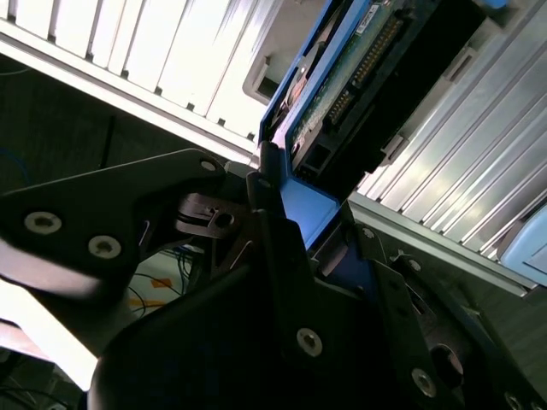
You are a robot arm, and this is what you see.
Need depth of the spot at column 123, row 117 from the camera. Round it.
about 49 inches
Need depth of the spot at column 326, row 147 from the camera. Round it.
about 5 inches
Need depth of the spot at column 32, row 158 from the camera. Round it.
about 52 inches
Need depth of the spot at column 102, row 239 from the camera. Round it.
about 3 inches
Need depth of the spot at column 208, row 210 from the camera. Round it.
about 4 inches
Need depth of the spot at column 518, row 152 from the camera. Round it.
about 17 inches
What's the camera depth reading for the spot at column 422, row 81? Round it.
about 4 inches
